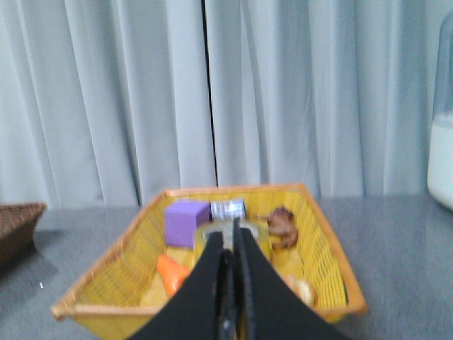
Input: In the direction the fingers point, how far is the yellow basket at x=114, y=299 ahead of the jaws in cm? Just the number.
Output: 22.5
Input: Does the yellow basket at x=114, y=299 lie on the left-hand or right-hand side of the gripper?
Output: left
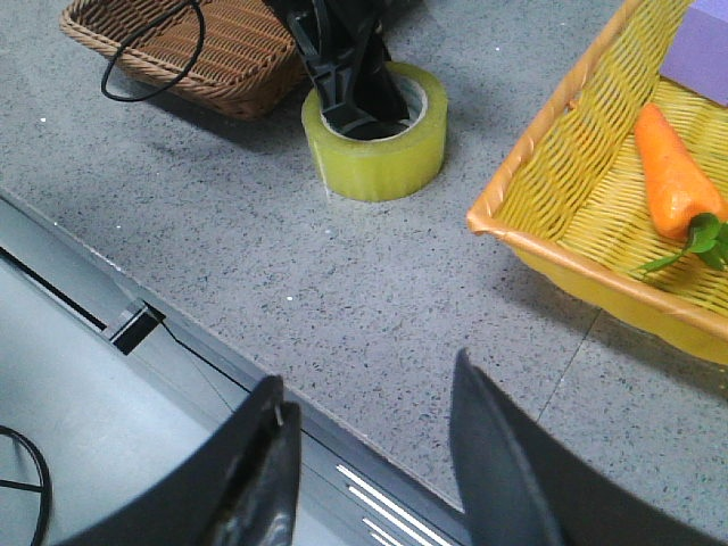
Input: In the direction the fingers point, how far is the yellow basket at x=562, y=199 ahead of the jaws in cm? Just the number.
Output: 26.3
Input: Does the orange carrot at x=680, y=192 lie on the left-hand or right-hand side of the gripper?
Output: right
